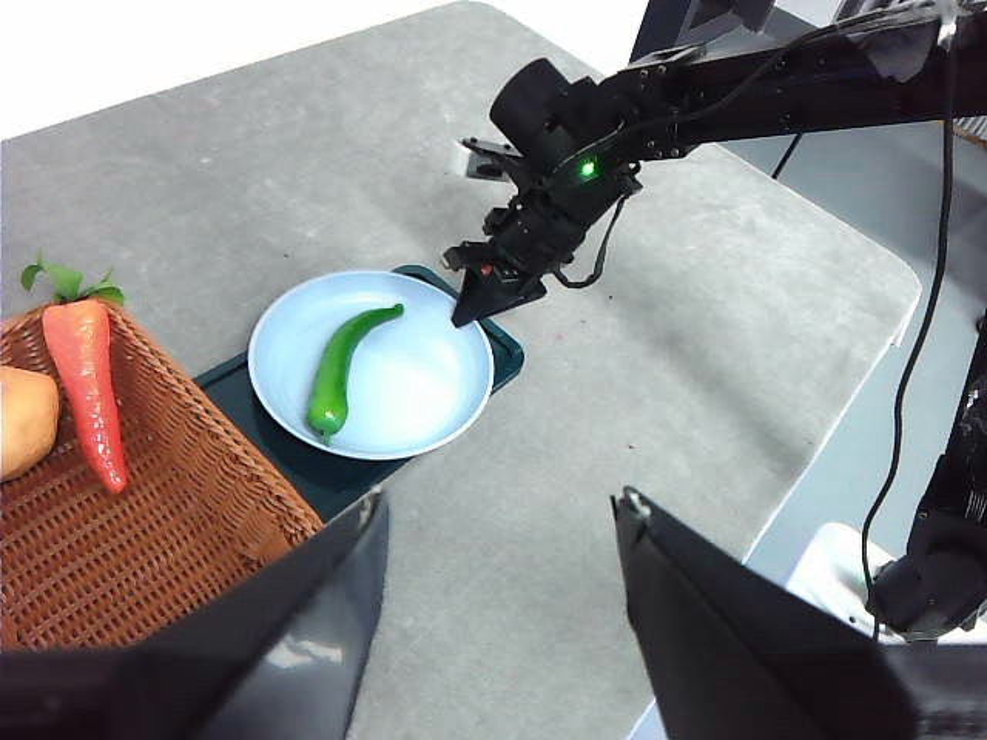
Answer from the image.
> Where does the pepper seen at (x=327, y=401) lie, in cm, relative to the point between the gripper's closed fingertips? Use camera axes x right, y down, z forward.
(-14.0, -0.3, 42.1)
